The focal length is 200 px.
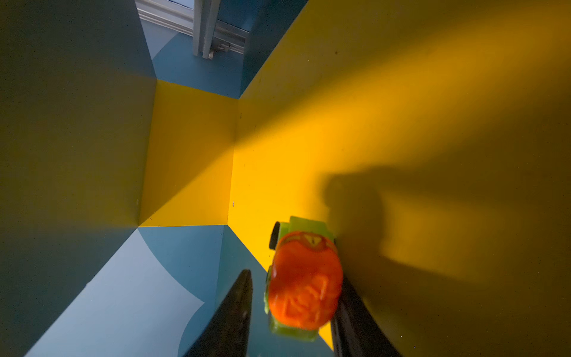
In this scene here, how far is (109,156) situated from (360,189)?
0.174 meters

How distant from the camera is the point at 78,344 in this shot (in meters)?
0.380

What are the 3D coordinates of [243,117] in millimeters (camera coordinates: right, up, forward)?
(-65, 66, 300)

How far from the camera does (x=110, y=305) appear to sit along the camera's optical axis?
39.4 cm

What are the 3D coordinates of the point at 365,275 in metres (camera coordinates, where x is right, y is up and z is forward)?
(0.033, -0.043, 0.083)

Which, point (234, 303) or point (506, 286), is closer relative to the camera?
point (506, 286)

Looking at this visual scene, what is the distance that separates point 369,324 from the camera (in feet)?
0.204

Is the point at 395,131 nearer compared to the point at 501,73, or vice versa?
the point at 501,73

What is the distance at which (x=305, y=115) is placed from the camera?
135 mm

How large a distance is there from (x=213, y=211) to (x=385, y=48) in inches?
12.15

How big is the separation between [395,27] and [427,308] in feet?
0.306

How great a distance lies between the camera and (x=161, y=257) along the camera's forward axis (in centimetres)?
42.1

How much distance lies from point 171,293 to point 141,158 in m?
0.336

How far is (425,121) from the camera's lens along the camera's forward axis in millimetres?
66

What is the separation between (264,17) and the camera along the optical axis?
319 mm

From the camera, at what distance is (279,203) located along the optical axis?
15.9 cm

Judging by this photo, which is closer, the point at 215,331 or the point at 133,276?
the point at 215,331

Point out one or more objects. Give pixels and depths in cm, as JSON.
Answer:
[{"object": "orange-topped car", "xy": [304, 287], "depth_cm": 6.8}]
